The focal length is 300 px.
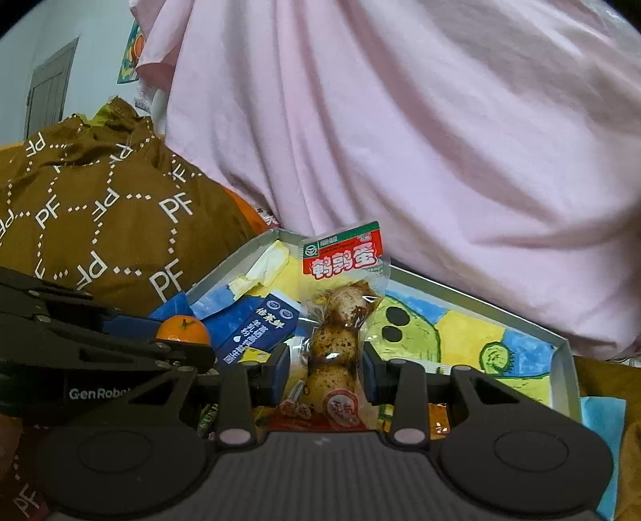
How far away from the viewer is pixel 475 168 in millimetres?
256

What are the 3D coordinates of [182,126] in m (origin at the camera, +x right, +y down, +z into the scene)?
(-0.193, -0.209, 0.336)

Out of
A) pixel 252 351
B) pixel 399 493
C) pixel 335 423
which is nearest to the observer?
pixel 399 493

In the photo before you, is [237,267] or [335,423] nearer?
[335,423]

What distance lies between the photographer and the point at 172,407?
0.204ft

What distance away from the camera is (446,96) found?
24.7cm

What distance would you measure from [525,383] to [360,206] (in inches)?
9.56

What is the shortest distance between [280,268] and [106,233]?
0.588ft

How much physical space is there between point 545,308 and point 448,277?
0.375 ft

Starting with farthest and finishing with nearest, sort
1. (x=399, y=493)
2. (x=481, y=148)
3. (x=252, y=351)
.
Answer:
1. (x=481, y=148)
2. (x=252, y=351)
3. (x=399, y=493)

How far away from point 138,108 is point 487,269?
23.26 inches

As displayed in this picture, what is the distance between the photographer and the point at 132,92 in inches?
18.36

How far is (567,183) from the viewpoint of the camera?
0.721 ft

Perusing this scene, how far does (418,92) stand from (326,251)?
213 mm

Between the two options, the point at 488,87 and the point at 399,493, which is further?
the point at 488,87

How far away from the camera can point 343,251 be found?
18.3cm

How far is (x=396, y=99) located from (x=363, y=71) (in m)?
0.053

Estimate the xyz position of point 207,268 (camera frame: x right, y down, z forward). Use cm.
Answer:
(-10.4, -0.9, 25.2)

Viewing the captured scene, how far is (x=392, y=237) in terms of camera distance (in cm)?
29.0

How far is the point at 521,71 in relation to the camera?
21.1 cm

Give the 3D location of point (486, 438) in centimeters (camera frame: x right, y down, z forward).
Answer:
(3.5, 3.4, 5.0)

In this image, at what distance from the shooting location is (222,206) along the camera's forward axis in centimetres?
28.0

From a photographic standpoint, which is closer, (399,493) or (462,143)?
(399,493)
